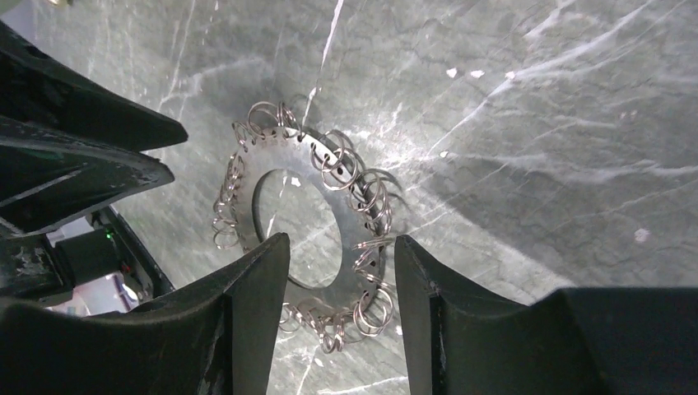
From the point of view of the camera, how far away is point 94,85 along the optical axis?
0.198m

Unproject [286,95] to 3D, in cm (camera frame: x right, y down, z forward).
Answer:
(-4.2, -6.1, 21.7)

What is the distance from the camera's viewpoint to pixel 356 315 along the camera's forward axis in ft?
0.754

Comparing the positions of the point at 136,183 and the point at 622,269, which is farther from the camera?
the point at 136,183

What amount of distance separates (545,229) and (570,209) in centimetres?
1.3

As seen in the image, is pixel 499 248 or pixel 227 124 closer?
pixel 499 248

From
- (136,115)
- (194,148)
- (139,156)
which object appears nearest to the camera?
(139,156)

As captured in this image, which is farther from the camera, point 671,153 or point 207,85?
point 207,85

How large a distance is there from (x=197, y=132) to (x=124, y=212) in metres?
0.249

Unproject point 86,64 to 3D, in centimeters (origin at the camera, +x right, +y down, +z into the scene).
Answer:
(-31.0, -15.1, 40.6)

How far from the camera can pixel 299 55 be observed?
202mm

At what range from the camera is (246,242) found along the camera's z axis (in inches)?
11.18

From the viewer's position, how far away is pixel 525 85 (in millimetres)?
135

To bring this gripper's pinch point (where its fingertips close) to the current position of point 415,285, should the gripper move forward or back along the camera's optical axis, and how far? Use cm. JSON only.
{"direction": "back", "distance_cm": 5.4}

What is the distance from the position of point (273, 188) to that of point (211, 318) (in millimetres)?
185

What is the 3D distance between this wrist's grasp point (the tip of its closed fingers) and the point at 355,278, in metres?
0.078

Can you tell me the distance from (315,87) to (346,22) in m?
0.039

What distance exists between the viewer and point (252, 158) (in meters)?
0.253

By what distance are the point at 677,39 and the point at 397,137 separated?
0.105 m

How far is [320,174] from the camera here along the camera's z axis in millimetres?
214

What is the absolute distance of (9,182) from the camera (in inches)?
6.83

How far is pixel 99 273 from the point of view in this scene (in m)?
0.451

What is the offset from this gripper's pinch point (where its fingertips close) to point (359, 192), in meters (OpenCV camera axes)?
(0.008, -0.020, 0.050)

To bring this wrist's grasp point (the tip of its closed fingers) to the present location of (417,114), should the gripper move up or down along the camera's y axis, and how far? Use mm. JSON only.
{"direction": "up", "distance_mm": 56}

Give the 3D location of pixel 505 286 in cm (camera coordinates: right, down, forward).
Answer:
(6.9, 4.2, 16.2)

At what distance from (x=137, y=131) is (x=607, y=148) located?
9.36 inches

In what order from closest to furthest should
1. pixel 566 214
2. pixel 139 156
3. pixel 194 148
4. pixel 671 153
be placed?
pixel 671 153
pixel 566 214
pixel 139 156
pixel 194 148
